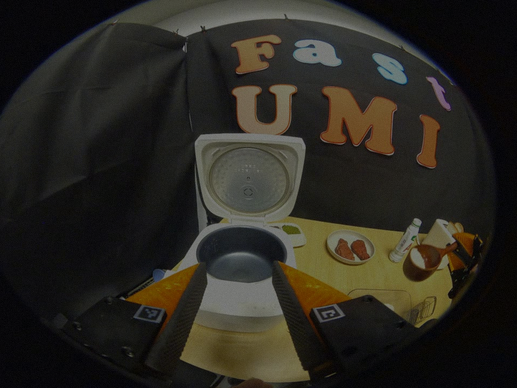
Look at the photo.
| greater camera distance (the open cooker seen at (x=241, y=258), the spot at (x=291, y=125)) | The spot at (x=291, y=125). |
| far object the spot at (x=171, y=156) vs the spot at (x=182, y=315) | The spot at (x=171, y=156). |
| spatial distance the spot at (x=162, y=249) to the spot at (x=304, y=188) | 0.877 metres. |
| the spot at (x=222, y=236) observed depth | 0.432 metres. |
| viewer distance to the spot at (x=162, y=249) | 0.865 metres. |
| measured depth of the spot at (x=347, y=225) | 0.755 metres. |
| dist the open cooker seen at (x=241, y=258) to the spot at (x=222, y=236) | 0.093 metres. |
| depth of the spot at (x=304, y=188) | 0.783 metres. |
